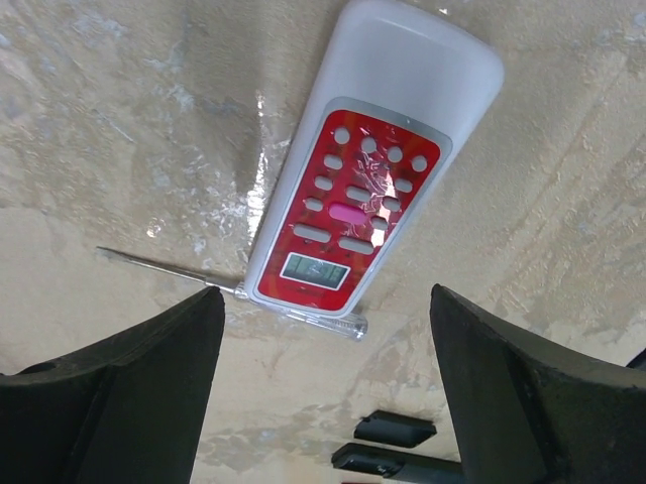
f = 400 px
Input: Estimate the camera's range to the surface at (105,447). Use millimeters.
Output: 70 mm
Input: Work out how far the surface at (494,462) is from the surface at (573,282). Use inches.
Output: 5.8 in
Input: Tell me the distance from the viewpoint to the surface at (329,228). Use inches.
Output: 6.1 in
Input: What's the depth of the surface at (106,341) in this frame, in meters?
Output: 0.093 m
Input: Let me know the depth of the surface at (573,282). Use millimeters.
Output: 205 mm
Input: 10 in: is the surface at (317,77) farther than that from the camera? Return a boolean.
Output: false
